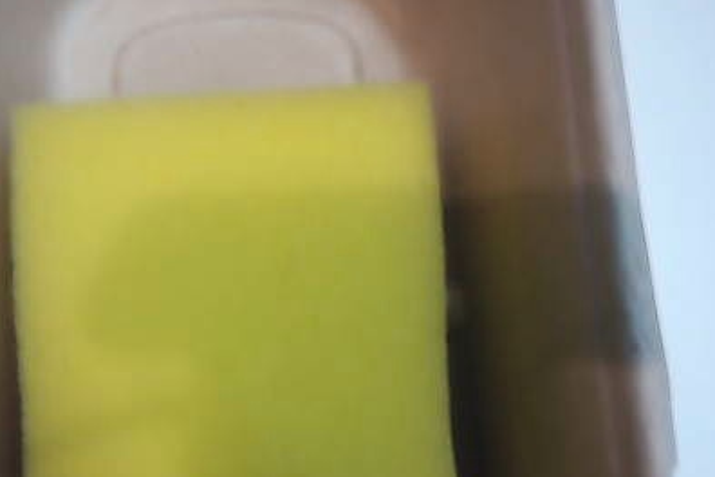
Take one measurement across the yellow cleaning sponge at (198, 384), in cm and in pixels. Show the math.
Real size: about 6.2 cm
Edges: (21, 390), (446, 377)
Size in pixels = sqrt((446 - 21)^2 + (390 - 377)^2) = 425 px
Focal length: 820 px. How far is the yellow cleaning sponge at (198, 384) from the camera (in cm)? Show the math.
Depth = focal length * real size / size in pixels = 820 * 6.2 / 425 = 12.0 cm
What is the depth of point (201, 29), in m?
0.162
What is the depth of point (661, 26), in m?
0.163
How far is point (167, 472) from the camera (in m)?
0.116
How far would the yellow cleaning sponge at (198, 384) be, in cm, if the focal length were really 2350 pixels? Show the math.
Depth = focal length * real size / size in pixels = 2350 * 6.2 / 425 = 34.3 cm
